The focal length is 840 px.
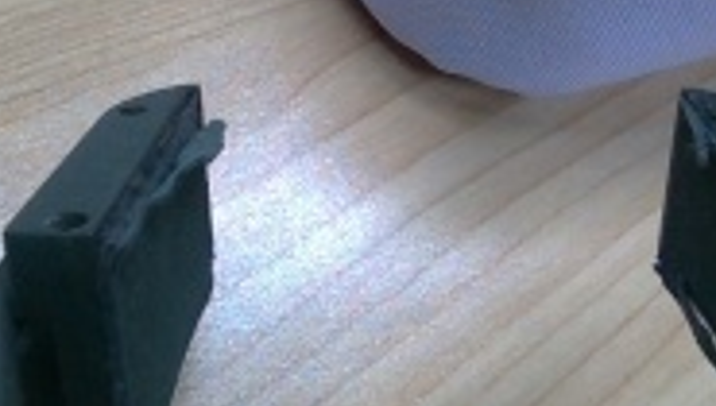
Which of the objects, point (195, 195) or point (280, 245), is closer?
point (195, 195)

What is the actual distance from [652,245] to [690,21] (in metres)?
0.039

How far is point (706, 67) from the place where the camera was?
167 mm

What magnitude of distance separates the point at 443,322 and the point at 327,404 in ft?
0.072

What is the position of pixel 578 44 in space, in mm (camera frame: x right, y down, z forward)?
(35, -25, 130)

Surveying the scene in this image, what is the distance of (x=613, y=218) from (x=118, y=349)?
0.097 metres

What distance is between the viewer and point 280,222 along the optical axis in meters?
0.128

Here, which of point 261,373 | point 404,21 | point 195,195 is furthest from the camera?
point 404,21

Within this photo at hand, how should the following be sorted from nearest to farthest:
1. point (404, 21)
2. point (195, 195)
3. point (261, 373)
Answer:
point (195, 195) → point (261, 373) → point (404, 21)

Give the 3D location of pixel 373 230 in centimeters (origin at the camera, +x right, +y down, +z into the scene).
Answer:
(0.3, 0.4, 13.2)

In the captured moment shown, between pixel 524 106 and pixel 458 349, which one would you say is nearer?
pixel 458 349

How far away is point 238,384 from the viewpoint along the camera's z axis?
0.116 meters

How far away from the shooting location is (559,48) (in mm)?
130

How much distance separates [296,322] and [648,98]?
3.28 inches

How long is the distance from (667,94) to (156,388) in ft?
0.388

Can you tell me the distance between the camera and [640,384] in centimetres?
13.2

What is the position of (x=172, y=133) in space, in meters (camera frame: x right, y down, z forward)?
(-0.019, -0.007, 0.089)

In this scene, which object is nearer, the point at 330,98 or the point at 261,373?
the point at 261,373

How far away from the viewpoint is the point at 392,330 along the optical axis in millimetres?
125

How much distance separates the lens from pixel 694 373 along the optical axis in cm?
13.6

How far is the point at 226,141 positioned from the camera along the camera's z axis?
0.132 metres

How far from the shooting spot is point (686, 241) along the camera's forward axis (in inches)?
3.87

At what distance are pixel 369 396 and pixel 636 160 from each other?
0.068 m
